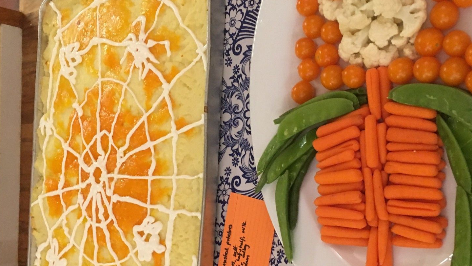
(1) I'm trying to figure out if the snow pea pod at pixel x=462, y=239 or the orange index card at pixel x=245, y=250 is closer to the camera. Which?
A. the snow pea pod B. the orange index card
Solution: A
(2) How long does the baby carrot at pixel x=412, y=192 measure from end to end?
A. 0.9 inches B. 0.2 inches C. 0.5 inches D. 1.8 inches
Solution: D
